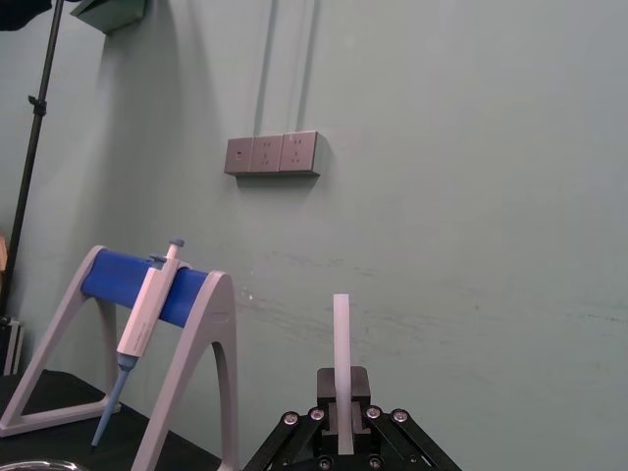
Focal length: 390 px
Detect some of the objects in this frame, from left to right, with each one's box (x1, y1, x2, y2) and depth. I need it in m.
- blue and white pipette stand: [0, 243, 239, 471]; 0.430 m
- white pipette: [91, 239, 184, 450]; 0.453 m
- wall power socket: [225, 131, 322, 177]; 0.838 m

